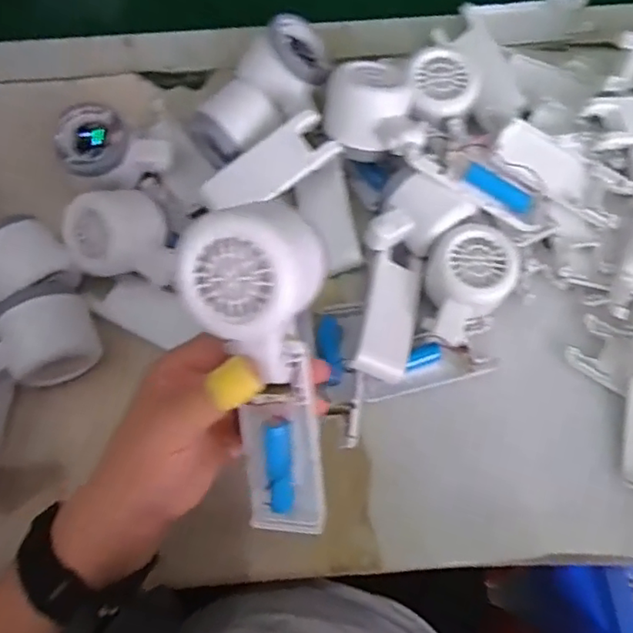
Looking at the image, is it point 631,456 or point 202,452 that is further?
point 631,456

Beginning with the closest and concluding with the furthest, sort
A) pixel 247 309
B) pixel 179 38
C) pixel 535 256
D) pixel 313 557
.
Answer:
pixel 247 309 → pixel 313 557 → pixel 535 256 → pixel 179 38

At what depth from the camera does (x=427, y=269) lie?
1.392 ft

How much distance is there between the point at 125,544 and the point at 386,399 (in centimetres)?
19.6

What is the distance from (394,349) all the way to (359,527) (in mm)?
124

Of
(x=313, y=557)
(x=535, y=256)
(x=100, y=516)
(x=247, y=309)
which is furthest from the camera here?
(x=535, y=256)

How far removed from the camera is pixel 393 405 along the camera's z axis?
0.41 m

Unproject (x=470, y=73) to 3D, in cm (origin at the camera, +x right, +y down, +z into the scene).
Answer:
(11.4, -17.9, 43.2)

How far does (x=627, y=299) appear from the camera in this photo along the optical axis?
1.342ft

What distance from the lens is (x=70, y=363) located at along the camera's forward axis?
0.41 metres

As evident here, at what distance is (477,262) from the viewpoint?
0.40 meters

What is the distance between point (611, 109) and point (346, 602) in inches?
17.17

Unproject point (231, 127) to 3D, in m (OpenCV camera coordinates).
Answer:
(-0.062, -0.137, 0.426)

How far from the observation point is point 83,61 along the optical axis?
0.50 m

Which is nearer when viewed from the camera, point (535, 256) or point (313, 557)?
point (313, 557)

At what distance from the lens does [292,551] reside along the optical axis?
39.9cm

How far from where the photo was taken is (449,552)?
40.1 centimetres

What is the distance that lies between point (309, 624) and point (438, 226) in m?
0.31

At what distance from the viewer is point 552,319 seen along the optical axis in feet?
1.41

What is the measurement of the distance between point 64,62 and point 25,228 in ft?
0.59

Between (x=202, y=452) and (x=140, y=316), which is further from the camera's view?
(x=140, y=316)

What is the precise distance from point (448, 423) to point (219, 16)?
0.62 meters

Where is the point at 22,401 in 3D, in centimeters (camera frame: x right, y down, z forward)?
(-20.8, 6.0, 41.6)
